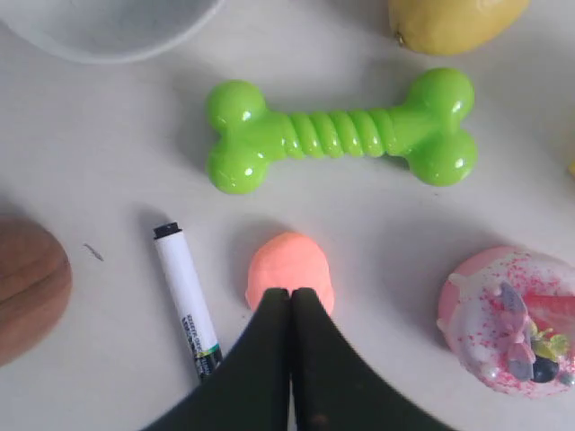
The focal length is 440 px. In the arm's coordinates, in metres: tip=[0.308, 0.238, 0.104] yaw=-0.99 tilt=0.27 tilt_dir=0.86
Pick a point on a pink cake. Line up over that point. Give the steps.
Pink cake: at (506, 321)
Going straight down, the gripper lands at: (301, 243)
Offset right in the image ~ 0.089 m
Offset up in the image ~ -0.023 m
Image right, in the arm's axes = (cos(yaw), sin(yaw)) = (cos(-0.99), sin(-0.99)) = (0.549, -0.836)
Image up, in the arm's axes = (-sin(yaw), cos(yaw)) = (0.836, 0.549)
Move = offset right * image right + offset up * image up = 0.089 * (0.549, -0.836) + (-0.023) * (0.836, 0.549) = (0.030, -0.087) m
New position = tip + move = (0.308, 0.238) + (0.030, -0.087) = (0.338, 0.151) m
Length of the move = sqrt(0.030**2 + (-0.087)**2) = 0.092 m
Lined up already (within 0.02 m)? 0.092 >= 0.02, so no
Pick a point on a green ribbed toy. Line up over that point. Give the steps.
Green ribbed toy: at (418, 130)
Going straight down, the gripper lands at: (301, 243)
Offset right in the image ~ 0.055 m
Offset up in the image ~ 0.058 m
Image right, in the arm's axes = (cos(yaw), sin(yaw)) = (cos(-0.99), sin(-0.99)) = (0.549, -0.836)
Image up, in the arm's axes = (-sin(yaw), cos(yaw)) = (0.836, 0.549)
Move = offset right * image right + offset up * image up = 0.055 * (0.549, -0.836) + 0.058 * (0.836, 0.549) = (0.079, -0.014) m
New position = tip + move = (0.308, 0.238) + (0.079, -0.014) = (0.387, 0.224) m
Length of the move = sqrt(0.079**2 + (-0.014)**2) = 0.080 m
Lined up already (within 0.02 m)? 0.080 >= 0.02, so no
